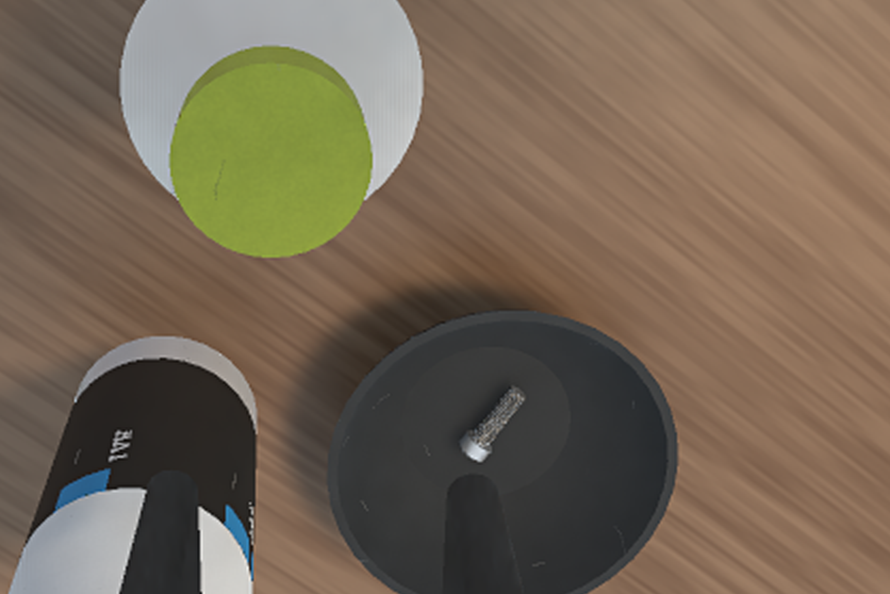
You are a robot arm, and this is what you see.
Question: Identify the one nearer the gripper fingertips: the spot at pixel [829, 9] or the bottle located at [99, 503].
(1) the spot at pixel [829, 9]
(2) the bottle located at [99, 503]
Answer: 2

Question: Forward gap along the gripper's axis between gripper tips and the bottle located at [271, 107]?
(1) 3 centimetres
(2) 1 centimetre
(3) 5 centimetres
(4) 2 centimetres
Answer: 3

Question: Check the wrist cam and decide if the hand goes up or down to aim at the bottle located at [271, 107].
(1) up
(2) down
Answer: 1

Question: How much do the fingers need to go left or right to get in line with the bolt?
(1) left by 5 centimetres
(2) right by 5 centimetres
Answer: 2

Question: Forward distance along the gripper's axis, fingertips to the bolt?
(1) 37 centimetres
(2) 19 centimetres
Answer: 2

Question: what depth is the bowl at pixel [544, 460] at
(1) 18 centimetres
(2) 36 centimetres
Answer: 2

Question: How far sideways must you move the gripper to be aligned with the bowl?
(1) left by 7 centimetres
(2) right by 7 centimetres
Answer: 2

